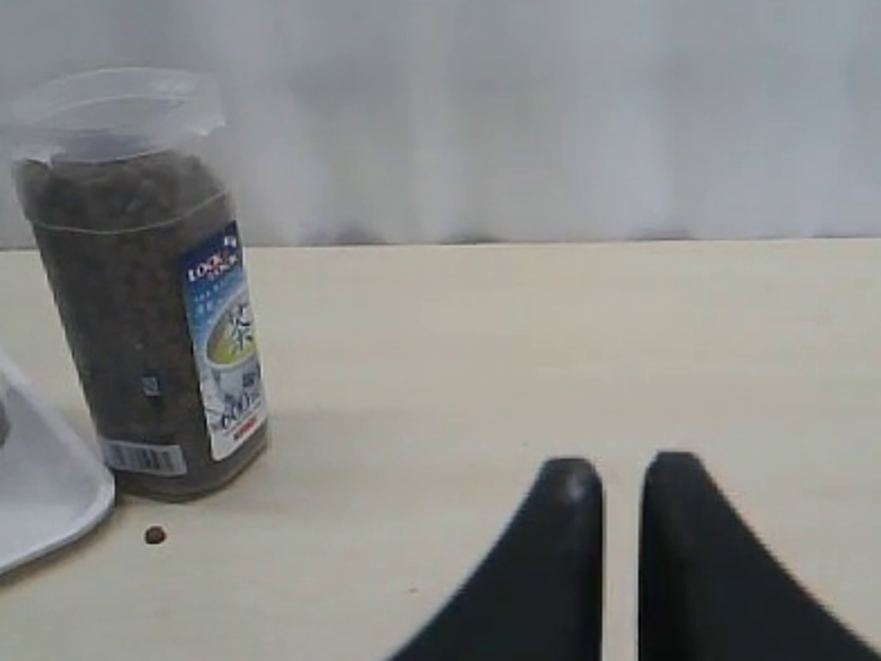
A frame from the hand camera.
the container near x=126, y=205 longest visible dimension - 18.2 cm
